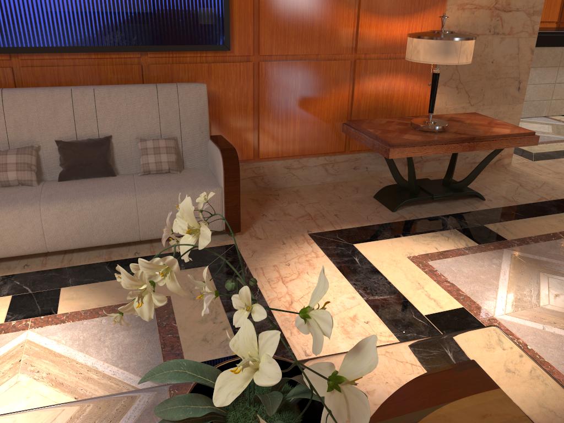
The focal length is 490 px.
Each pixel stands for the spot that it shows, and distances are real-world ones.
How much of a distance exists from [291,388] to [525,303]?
196 cm

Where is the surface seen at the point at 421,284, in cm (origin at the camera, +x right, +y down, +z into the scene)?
(79, 52, 276)

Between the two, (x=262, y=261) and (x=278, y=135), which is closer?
(x=262, y=261)

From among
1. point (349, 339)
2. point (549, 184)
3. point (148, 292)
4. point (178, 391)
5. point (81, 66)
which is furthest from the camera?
point (549, 184)

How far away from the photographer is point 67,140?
309cm

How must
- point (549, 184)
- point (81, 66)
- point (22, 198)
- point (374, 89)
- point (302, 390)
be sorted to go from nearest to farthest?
point (302, 390)
point (22, 198)
point (81, 66)
point (374, 89)
point (549, 184)

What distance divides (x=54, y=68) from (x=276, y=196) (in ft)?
6.01

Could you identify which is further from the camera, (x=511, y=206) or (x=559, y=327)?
(x=511, y=206)

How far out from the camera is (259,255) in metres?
3.03

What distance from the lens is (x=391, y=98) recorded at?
410cm

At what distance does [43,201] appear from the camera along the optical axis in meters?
2.80

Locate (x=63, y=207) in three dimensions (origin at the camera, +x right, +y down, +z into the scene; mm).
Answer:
(-1261, 92, 2817)

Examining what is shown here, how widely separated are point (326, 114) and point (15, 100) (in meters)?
2.21

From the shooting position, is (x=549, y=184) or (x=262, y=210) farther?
(x=549, y=184)

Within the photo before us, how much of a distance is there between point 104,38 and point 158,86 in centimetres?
46

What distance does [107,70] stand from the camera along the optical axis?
10.8ft

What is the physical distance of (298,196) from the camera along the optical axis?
393cm

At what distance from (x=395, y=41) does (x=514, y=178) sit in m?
1.71

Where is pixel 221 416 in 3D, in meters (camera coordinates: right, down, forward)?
(-0.13, 0.48, 1.04)

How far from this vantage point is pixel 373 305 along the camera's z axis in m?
2.56

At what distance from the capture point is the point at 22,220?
109 inches

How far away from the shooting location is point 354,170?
429 centimetres

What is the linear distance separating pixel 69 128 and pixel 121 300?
1209 millimetres
